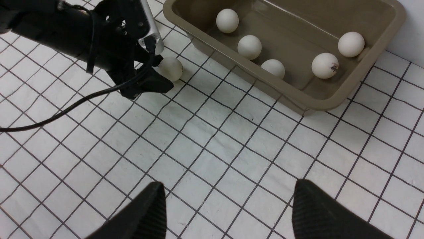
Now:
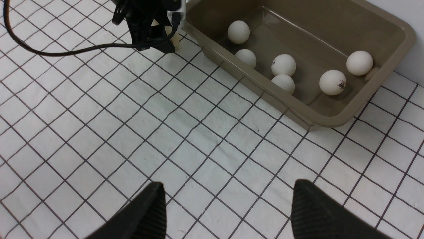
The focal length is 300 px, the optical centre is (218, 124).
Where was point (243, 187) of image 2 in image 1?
[240, 176]
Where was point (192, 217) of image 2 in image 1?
[192, 209]
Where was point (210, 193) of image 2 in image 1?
[208, 184]
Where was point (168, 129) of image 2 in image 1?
[162, 123]
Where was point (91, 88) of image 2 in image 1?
[83, 87]
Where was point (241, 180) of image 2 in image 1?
[239, 169]
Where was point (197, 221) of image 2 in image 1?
[197, 213]
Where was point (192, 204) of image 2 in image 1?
[191, 196]
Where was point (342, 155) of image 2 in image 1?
[338, 138]
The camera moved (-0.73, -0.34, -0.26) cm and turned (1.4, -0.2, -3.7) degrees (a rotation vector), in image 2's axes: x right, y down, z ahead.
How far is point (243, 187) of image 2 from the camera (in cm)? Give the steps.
Match in image 1: (240, 176)
Lens distortion: small
With the camera's turn undone = (240, 176) rotated by (-1.4, 0.2, 3.7) degrees = (238, 185)
Disparity in x = 238 - 243 = -5 px, too small to triangulate
Depth ≈ 43.2 cm
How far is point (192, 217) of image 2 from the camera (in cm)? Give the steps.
Match in image 1: (192, 209)
Lens distortion: small
With the camera's turn undone = (192, 209) rotated by (-1.4, 0.2, 3.7) degrees = (187, 215)
Disparity in x = 187 - 192 = -5 px, too small to triangulate
Depth ≈ 41.6 cm
